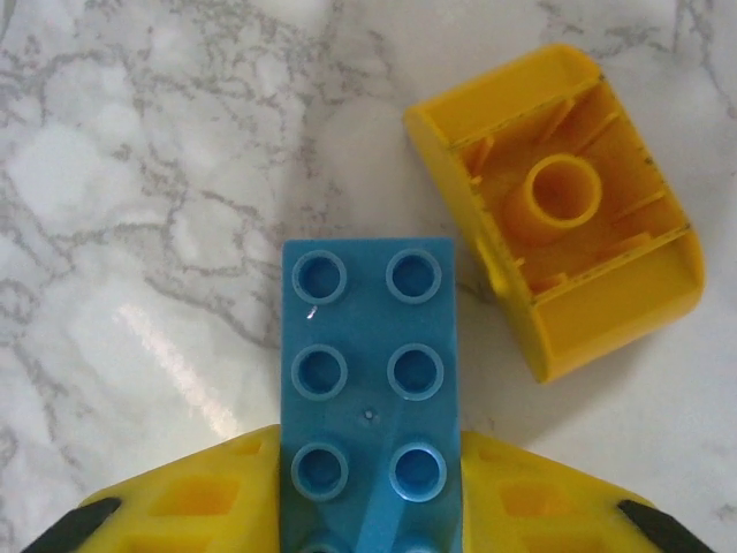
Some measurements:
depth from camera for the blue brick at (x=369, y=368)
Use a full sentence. The picture puts the blue brick at (x=369, y=368) at a depth of 7.5 centimetres.
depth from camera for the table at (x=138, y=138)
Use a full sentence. The picture puts the table at (x=138, y=138) at a depth of 10.7 centimetres.
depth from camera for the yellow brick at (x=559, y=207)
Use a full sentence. The picture puts the yellow brick at (x=559, y=207) at a depth of 8.5 centimetres.
